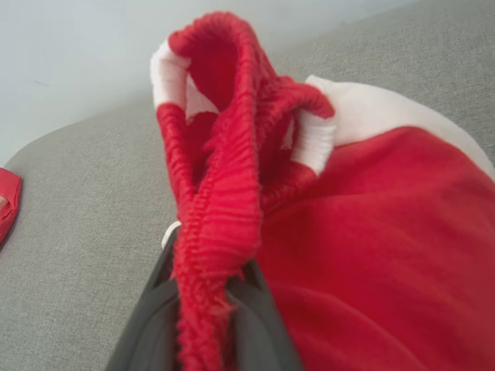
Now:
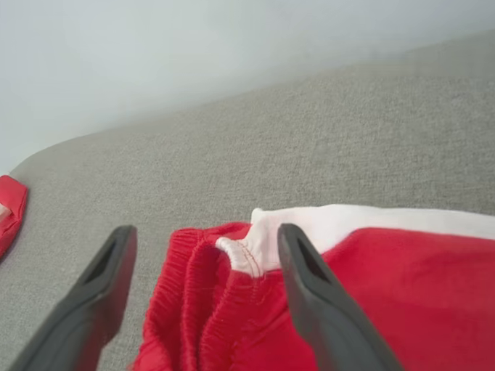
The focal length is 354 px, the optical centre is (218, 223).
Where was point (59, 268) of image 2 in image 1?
[54, 248]
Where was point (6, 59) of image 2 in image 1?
out of view
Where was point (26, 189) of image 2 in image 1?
[20, 179]
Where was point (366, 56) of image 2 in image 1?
[332, 28]
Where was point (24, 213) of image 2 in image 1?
[19, 201]
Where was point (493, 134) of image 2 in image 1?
[419, 96]
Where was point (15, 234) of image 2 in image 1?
[13, 221]
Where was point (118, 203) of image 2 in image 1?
[102, 184]
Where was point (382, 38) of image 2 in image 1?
[345, 8]
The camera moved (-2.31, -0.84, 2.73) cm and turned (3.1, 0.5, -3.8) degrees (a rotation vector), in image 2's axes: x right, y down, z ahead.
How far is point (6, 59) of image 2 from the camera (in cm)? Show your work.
In image 1: out of view, so can't triangulate
Estimated depth ≈ 58.8 cm
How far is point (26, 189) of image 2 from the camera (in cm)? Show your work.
In image 1: (20, 179)
Lens distortion: small
Corrected for the turn = (20, 179) rotated by (-3.1, -0.5, 3.8) degrees = (20, 185)
Parallax in x = 20 − 26 = -6 px, too small to triangulate
Estimated depth ≈ 44.1 cm
